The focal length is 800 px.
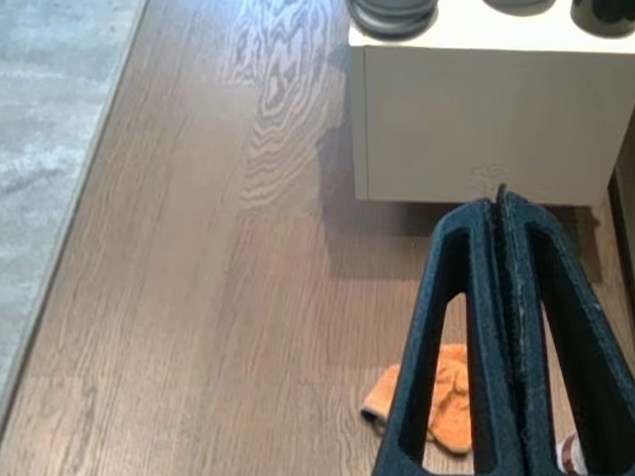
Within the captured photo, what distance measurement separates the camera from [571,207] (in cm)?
132.8

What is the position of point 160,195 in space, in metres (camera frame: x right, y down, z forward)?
(-0.263, -0.072, 1.393)

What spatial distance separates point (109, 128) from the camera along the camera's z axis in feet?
4.901

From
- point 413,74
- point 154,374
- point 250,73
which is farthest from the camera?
point 250,73

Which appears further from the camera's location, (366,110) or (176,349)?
(176,349)

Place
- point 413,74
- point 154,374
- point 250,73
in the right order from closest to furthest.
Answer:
1. point 413,74
2. point 154,374
3. point 250,73

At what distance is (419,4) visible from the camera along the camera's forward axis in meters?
0.977

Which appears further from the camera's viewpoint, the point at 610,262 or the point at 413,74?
the point at 610,262

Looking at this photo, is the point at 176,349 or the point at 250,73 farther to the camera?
the point at 250,73

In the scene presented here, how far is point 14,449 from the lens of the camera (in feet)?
3.711

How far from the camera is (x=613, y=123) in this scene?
41.58 inches

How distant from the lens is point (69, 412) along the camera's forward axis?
1.158 meters

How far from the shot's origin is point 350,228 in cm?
132.5

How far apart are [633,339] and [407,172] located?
0.441 m

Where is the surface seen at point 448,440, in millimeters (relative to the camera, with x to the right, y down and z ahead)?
(179, 280, 1075)

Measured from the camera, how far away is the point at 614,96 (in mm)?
1016

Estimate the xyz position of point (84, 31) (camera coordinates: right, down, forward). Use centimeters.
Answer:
(-46.2, -41.4, 166.8)

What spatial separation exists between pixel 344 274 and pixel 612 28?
552mm

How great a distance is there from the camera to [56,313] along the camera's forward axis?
4.131 feet

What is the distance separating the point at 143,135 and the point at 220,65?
0.723ft

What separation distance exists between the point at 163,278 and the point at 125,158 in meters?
0.276

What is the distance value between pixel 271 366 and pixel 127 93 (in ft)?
2.161

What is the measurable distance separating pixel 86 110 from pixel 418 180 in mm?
681
